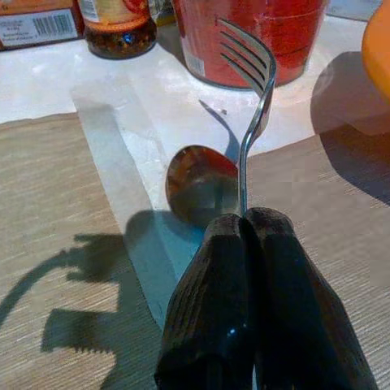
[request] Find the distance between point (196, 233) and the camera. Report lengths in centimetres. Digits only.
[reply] 16.5
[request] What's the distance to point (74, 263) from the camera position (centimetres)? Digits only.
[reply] 15.6
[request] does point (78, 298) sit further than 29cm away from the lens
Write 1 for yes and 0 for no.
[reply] 0
